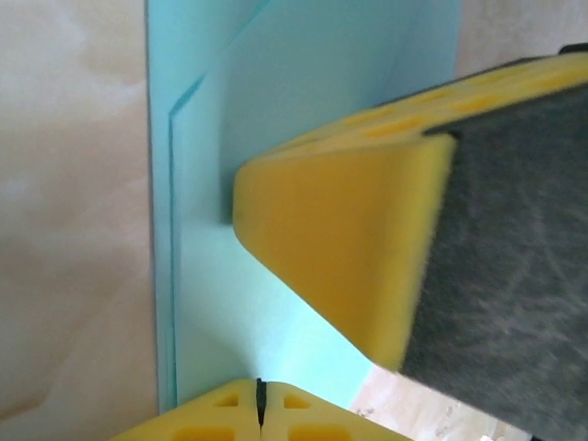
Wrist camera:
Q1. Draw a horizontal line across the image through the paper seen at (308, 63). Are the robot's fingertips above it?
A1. No.

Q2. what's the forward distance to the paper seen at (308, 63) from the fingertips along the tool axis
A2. In the gripper's forward direction, the gap from the tips to the paper seen at (308, 63) measures 1.0 inches.

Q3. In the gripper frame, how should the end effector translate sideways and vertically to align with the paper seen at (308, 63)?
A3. To center the paper seen at (308, 63) on the tool axis, the gripper moves 0.4 inches right and 2.8 inches up.

